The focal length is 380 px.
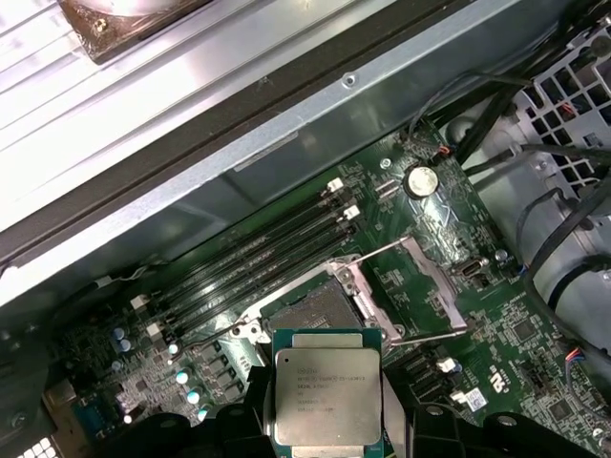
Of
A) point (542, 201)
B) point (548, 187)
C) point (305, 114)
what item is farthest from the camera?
point (548, 187)

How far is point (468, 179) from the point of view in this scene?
0.852 ft

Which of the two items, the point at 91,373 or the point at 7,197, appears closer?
the point at 91,373

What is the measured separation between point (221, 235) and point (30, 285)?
0.151 metres

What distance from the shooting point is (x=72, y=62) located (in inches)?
11.30

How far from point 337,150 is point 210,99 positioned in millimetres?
116

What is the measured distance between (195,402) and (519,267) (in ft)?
0.765

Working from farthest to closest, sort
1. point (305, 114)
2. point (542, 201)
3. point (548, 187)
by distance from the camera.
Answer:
point (548, 187), point (542, 201), point (305, 114)

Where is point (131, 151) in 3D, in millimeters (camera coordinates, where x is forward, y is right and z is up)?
(281, -131, 62)

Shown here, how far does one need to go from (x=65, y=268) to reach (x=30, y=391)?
0.133 m

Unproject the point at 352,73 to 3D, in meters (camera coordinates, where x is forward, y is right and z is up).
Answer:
(0.111, 0.014, 0.047)

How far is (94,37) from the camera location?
28.0 cm

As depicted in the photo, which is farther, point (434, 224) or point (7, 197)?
point (7, 197)

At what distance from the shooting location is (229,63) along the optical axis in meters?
0.284

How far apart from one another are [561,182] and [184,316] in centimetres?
28.2

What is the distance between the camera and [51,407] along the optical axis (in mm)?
227

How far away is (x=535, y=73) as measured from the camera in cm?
24.3

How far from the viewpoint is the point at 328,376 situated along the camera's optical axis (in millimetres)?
148

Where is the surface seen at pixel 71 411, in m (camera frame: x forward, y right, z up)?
(0.238, -0.149, -0.113)

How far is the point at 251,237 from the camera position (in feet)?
0.844

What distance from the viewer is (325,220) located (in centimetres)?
25.6

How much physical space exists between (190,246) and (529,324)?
235 millimetres

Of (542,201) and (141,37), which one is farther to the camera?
(141,37)
